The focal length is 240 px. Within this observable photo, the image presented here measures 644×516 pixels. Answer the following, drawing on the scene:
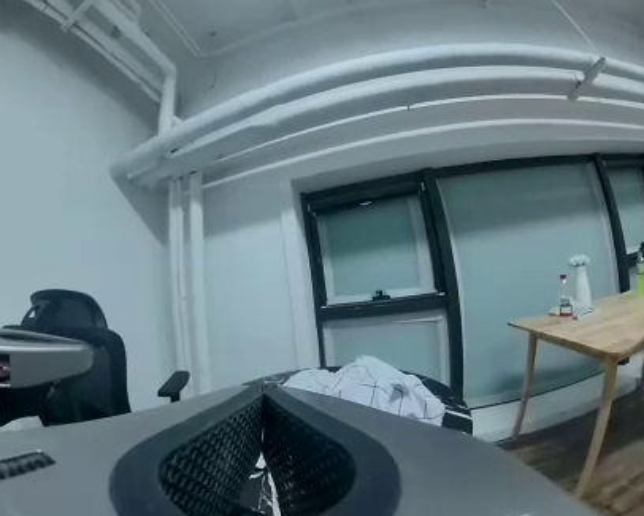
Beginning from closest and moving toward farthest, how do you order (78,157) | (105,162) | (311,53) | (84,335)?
(84,335)
(78,157)
(105,162)
(311,53)

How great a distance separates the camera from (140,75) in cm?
115.9

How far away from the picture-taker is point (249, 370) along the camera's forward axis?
141.1cm

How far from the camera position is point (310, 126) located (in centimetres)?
126.3

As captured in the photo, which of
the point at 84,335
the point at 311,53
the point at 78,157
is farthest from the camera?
the point at 311,53

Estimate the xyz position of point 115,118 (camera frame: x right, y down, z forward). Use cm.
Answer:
(-148.5, -109.3, 122.1)

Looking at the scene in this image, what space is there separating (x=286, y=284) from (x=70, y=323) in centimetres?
113.0

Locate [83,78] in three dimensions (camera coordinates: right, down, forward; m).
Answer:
(-1.581, -1.325, 0.918)

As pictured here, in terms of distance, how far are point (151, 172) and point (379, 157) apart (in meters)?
1.52

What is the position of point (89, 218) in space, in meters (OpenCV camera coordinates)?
(-1.385, -0.259, 1.016)

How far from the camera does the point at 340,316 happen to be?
1.67m

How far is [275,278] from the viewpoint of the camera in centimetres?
146.7

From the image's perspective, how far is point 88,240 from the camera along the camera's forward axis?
1.00 metres

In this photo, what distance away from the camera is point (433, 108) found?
4.343ft

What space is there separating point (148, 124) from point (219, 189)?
989mm

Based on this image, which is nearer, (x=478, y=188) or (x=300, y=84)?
(x=300, y=84)

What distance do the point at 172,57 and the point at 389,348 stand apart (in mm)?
2778

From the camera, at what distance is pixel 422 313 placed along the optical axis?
162.6 centimetres

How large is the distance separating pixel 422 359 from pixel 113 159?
2.61 m

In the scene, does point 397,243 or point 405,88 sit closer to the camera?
point 405,88

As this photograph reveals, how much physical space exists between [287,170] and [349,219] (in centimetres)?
56.8

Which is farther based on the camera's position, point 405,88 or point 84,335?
point 405,88

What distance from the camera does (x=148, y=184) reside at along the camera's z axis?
1441 mm
